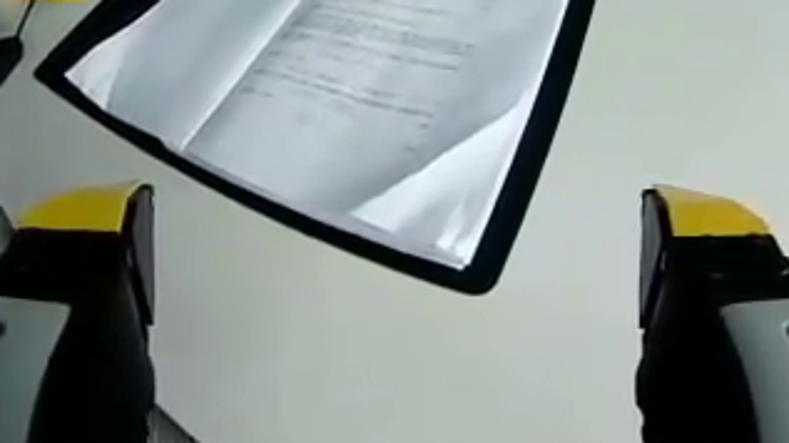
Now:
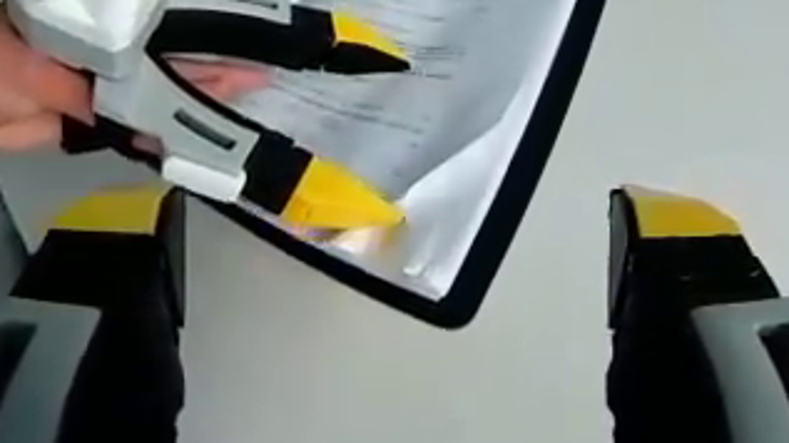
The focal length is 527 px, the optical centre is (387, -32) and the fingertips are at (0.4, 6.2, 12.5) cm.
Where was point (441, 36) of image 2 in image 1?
[446, 30]
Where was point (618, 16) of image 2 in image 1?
[607, 20]
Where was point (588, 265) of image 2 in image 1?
[612, 250]
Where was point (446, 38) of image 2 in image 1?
[451, 32]
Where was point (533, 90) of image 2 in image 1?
[535, 81]
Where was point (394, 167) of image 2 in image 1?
[406, 147]
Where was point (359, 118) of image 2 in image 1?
[369, 103]
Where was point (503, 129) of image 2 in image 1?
[512, 114]
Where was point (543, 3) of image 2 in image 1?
[540, 4]
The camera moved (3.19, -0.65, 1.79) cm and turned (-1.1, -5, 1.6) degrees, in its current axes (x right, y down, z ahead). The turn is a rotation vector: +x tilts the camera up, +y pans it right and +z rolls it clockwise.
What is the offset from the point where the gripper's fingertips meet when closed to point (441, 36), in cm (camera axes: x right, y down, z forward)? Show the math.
Match in image 1: (446, 30)
Lens distortion: small
Without the rotation = (446, 30) rotated by (1.1, 5, -1.6) degrees = (495, 18)
Disparity in x = 495 − 441 = 54 px
Pixels from centre = 495 − 387 = 108 px
Depth = (focal length × move right − pixels from centre × move ahead) ÷ disparity = (527 × 3.19 − 108 × 1.79) ÷ 54 = (1681.13 − 193.32) ÷ 54 = 1487.81 ÷ 54 = 27.6 cm
Right of the camera = (x − centre x) × depth ÷ focal length = (441 − 387) × 27.6 ÷ 527 = 2.8 cm
Down from the camera = (y − centre y) × depth ÷ focal length = (36 − (-32)) × 27.6 ÷ 527 = 3.6 cm
Offset = (right, down, depth) − fingertips = (2.8, 3.6, 27.6) − (0.4, 6.2, 12.5) = (2.4, -2.6, 15.1) cm
Is that point where the fingertips would close? no
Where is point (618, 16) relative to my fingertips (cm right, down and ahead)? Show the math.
Match in image 1: (607, 20)
Lens distortion: noticeable, but triangulation still works here
Without the rotation = (607, 20) rotated by (1.1, 5, -1.6) degrees = (664, 5)
Disparity in x = 664 − 618 = 46 px
Pixels from centre = 664 − 387 = 277 px
Depth = (focal length × move right − pixels from centre × move ahead) ÷ disparity = (527 × 3.19 − 277 × 1.79) ÷ 46 = (1681.13 − 495.83) ÷ 46 = 1185.3 ÷ 46 = 25.8 cm
Right of the camera ≈ 12.1 cm
Down from the camera ≈ 2.5 cm
Offset = (right, down, depth) − fingertips = (12.1, 2.5, 25.8) − (0.4, 6.2, 12.5) = (11.7, -3.7, 13.3) cm
Is that point where the fingertips would close? no
